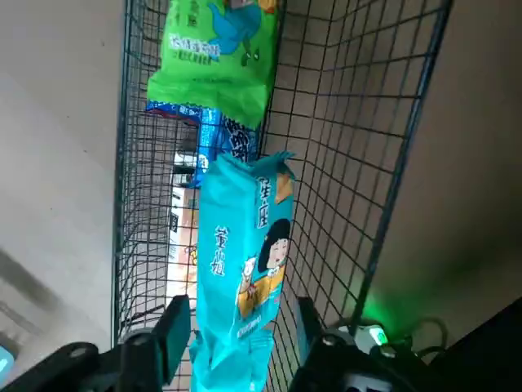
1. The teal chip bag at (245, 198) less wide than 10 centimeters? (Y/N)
Y
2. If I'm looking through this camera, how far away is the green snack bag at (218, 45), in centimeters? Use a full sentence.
The camera sees the green snack bag at (218, 45) at a depth of 13.0 centimeters.
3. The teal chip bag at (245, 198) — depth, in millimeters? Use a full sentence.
The z-distance from the camera to the teal chip bag at (245, 198) is 140 millimeters.
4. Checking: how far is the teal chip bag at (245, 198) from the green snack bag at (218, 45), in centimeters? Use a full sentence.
distance from the teal chip bag at (245, 198) to the green snack bag at (218, 45) is roughly 6.5 centimeters
